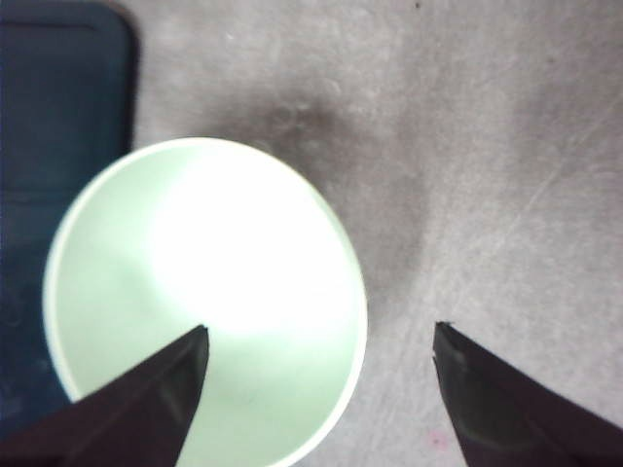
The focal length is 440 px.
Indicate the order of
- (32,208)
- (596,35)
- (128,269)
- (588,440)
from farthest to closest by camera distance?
(32,208)
(128,269)
(596,35)
(588,440)

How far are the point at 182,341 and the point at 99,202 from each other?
11.0 centimetres

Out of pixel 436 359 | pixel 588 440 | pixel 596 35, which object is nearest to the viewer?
pixel 588 440

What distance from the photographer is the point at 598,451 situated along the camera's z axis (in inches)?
2.64

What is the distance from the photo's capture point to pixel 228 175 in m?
0.211

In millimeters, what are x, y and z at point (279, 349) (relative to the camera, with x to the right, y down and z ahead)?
(-21, 61, 228)

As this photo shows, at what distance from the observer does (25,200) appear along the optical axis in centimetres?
25.0

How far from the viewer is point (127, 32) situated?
0.229 meters

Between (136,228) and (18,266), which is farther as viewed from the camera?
(18,266)

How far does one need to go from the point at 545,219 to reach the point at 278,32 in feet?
0.506

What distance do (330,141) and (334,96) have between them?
0.85 inches

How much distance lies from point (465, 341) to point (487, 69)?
14.0cm

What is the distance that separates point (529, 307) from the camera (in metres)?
0.202

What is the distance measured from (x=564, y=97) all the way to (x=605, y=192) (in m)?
0.045

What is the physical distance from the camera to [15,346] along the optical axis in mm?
257

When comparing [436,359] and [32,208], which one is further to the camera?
[32,208]

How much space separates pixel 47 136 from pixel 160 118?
0.068m

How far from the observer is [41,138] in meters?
0.245

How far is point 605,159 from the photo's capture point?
0.192 meters

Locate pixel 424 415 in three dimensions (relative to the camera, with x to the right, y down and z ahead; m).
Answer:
(0.051, 0.089, 0.214)

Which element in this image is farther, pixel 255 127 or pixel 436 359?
pixel 255 127

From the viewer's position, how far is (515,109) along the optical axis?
0.199 metres

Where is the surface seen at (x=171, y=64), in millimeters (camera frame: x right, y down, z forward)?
(-77, -87, 230)
